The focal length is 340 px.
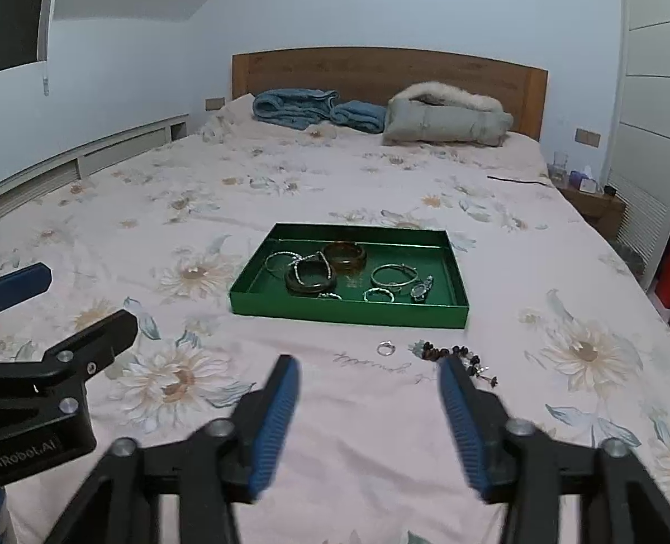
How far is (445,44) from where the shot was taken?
146.6cm

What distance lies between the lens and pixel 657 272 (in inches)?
40.30

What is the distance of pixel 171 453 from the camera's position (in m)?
0.072

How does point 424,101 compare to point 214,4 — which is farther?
point 214,4

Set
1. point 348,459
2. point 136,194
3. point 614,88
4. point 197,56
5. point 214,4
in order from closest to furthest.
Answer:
point 348,459, point 136,194, point 614,88, point 214,4, point 197,56

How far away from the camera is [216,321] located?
16.27 inches

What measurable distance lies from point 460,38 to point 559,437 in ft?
6.170

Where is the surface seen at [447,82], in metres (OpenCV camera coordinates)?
(0.573, -1.005, 1.542)

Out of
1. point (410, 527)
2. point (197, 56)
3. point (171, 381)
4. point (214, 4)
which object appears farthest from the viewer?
point (197, 56)

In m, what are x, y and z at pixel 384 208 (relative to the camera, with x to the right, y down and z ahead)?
(0.107, -0.140, 0.742)

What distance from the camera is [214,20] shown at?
67.74 inches

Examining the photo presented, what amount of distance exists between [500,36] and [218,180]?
1599 mm

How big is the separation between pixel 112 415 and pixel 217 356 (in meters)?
0.142

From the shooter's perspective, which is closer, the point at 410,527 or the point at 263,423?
the point at 263,423

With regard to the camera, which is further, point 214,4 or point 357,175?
point 214,4

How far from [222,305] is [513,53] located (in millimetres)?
1862

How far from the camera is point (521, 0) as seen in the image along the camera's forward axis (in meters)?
1.195

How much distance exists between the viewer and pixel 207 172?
3.375 feet

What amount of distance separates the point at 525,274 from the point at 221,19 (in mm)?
2316

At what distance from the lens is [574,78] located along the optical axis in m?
1.307

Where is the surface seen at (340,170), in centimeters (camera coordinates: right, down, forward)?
(1.4, -31.3, 102.4)

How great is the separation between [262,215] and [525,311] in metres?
0.526

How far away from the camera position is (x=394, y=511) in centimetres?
21.4
